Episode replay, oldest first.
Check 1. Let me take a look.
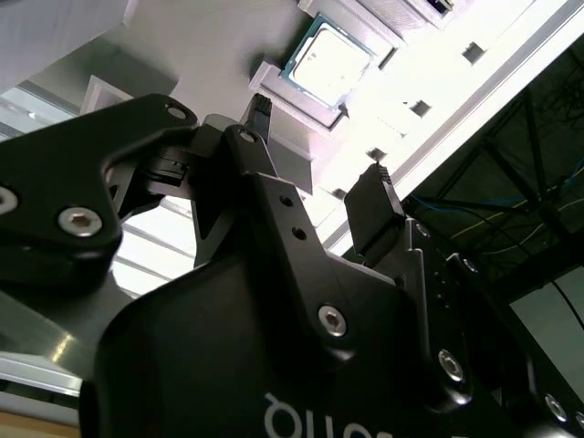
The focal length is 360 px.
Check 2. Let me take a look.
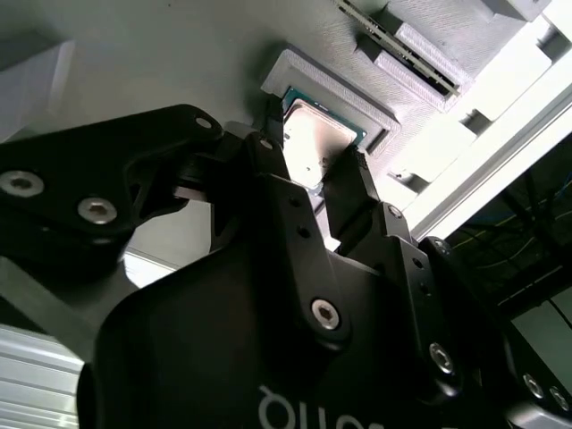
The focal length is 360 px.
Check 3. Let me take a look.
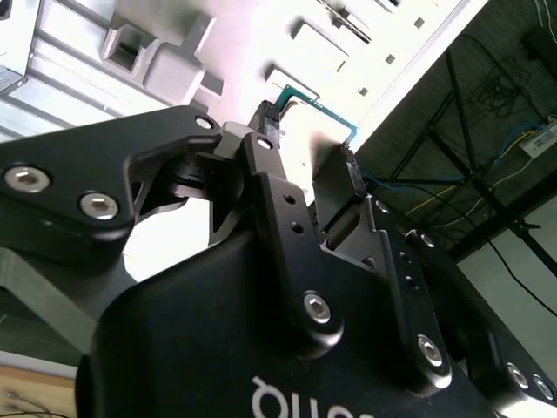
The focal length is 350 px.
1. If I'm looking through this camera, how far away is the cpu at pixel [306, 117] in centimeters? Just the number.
14.9
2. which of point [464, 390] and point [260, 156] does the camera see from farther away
point [260, 156]
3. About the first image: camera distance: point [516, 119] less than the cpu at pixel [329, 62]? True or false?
false
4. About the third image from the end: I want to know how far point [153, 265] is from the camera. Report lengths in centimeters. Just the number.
31.4
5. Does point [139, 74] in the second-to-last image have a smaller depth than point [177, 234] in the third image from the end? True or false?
true
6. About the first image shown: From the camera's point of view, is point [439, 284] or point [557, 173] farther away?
point [557, 173]
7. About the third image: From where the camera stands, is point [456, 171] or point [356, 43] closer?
point [356, 43]
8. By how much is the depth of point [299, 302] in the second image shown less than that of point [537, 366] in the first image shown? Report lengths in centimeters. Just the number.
2.9
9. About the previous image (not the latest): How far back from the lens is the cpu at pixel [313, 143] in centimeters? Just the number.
14.6
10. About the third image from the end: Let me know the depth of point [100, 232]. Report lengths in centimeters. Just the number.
6.4
